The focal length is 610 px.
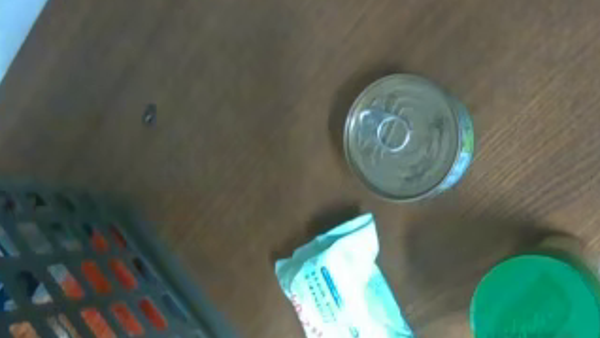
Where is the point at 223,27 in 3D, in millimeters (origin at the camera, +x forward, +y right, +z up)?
(473, -53, 103)

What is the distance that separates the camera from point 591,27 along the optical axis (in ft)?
1.11

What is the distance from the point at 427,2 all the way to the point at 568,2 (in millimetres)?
88

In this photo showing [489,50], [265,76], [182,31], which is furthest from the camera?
[182,31]

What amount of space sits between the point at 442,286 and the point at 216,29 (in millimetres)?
250

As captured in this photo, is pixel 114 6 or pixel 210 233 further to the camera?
pixel 114 6

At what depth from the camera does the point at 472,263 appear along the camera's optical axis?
376mm

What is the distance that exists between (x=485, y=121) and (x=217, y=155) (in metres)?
0.21

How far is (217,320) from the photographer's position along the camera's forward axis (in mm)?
475

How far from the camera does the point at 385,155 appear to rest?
1.223ft

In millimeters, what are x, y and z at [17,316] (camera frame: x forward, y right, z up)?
(355, -153, -82)

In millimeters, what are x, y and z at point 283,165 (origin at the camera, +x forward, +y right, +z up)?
(448, -10, 2)

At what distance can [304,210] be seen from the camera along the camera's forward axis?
44.0cm

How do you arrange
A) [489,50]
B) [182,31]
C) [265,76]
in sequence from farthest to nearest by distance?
[182,31] → [265,76] → [489,50]

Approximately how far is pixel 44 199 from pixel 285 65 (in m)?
0.19

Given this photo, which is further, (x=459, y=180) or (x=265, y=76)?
(x=265, y=76)

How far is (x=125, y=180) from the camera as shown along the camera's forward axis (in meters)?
0.53

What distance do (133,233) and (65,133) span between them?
0.12 meters

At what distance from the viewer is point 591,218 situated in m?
0.34

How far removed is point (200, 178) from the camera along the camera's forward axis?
0.49 m

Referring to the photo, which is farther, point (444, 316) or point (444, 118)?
point (444, 316)

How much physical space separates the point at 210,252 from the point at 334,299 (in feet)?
0.46

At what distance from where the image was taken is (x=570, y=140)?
1.131ft
